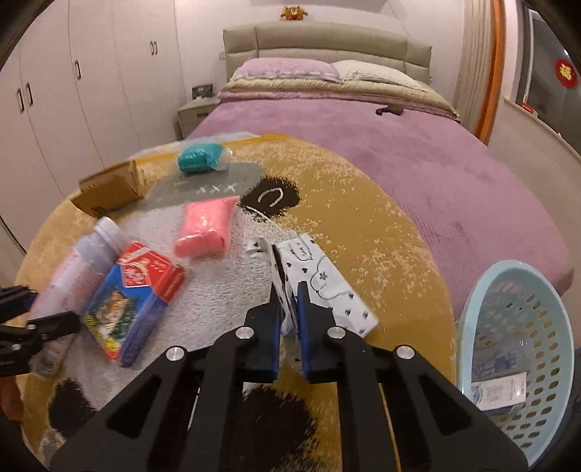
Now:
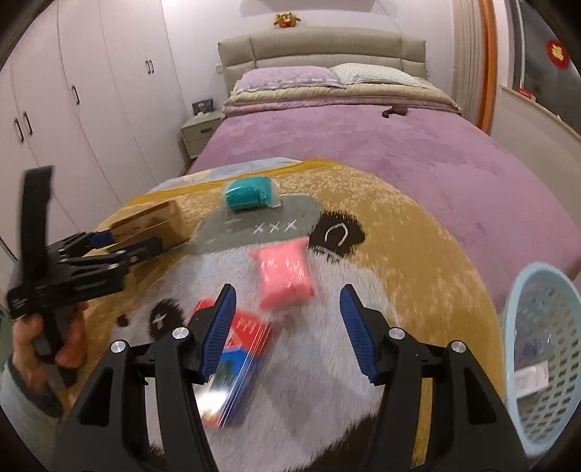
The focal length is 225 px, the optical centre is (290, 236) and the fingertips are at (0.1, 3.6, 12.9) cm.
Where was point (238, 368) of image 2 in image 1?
[141, 305]
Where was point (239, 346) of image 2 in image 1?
[147, 285]
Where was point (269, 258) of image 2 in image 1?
[193, 209]
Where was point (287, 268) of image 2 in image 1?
[205, 218]
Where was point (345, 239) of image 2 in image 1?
[278, 202]
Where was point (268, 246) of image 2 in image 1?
[198, 201]
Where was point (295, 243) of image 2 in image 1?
[223, 200]
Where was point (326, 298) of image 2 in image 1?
[242, 252]
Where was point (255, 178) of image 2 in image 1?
[208, 144]
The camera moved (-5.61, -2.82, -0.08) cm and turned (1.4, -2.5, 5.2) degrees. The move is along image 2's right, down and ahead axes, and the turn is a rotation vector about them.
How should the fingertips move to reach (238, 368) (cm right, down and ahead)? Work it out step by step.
Same point in image 1: (141, 305)
Lens distortion: too large to triangulate
Depth by eye ≈ 12.5 cm
Right of the camera ≈ -3.4 cm
Down from the camera ≈ 8.6 cm
Offset = (right, down, depth) - fingertips = (-3.4, 8.6, 12.5) - (0.1, 3.6, 12.9) = (-3.5, 5.0, -0.4) cm
Between the fingers? no
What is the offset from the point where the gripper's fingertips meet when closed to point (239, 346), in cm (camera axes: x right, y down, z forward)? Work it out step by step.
Same point in image 1: (147, 285)
Lens distortion: too large to triangulate
Depth by eye ≈ 13.5 cm
Right of the camera ≈ -3.4 cm
Down from the camera ≈ 7.4 cm
Offset = (right, down, depth) - fingertips = (-3.4, 7.4, 13.5) - (0.1, 3.6, 12.9) = (-3.5, 3.8, 0.6) cm
Between the fingers? no
